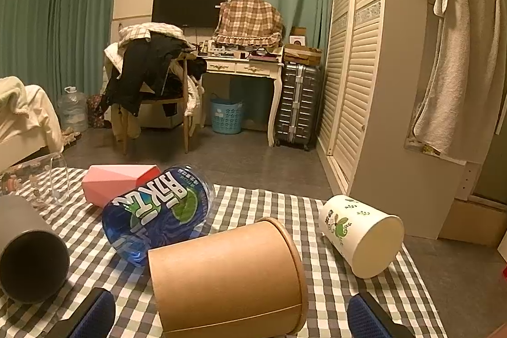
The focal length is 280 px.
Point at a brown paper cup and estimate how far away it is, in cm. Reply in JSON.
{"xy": [228, 283], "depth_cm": 15.2}
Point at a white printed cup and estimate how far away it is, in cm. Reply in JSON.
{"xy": [362, 235], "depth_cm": 23.2}
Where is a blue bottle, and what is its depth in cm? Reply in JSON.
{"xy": [158, 210], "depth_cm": 22.7}
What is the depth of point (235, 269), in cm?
15.6
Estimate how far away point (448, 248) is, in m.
1.176
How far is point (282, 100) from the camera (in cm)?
210.4
